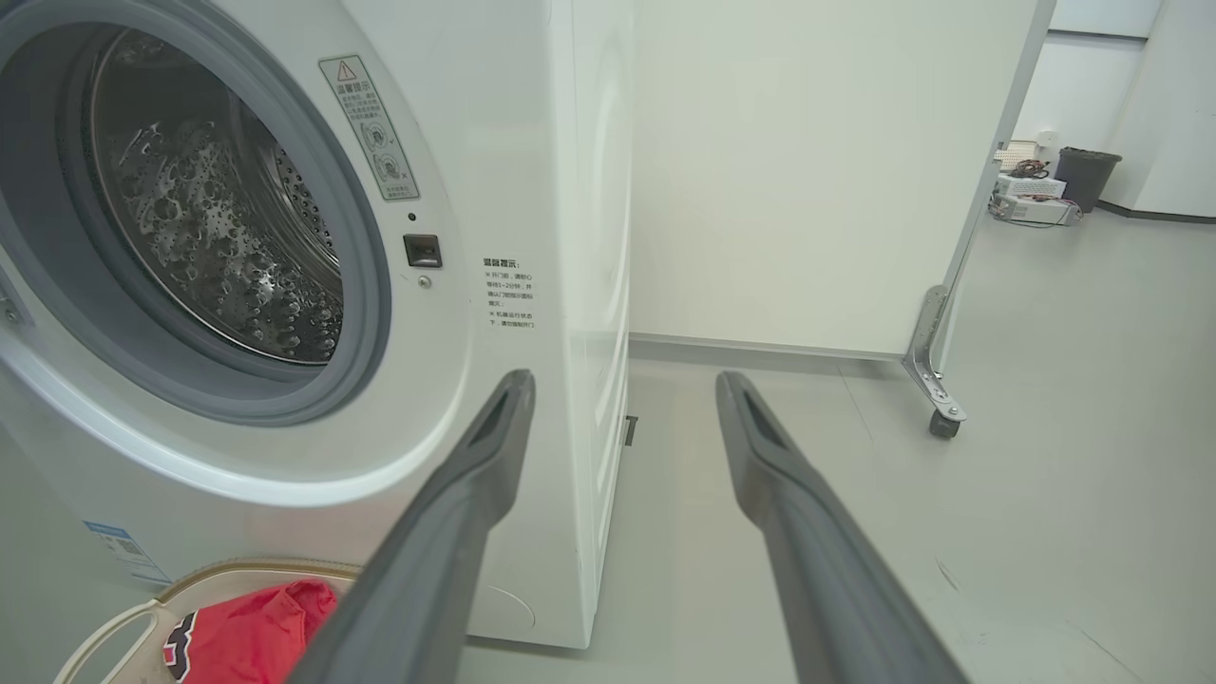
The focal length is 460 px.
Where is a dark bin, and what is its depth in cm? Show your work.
Pixel: (1083, 174)
Opposite edges: (1059, 160), (1104, 186)
Span in pixels = √((1104 − 1059)² + (186 − 160)²) = 52 px
Real span ≈ 27.3 cm
Distance from the camera = focal length × real span ÷ span in pixels = 460 × 27.3 ÷ 52 = 241.5 cm
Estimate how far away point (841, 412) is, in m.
0.872
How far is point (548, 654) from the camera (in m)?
0.504
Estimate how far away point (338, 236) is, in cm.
28.4
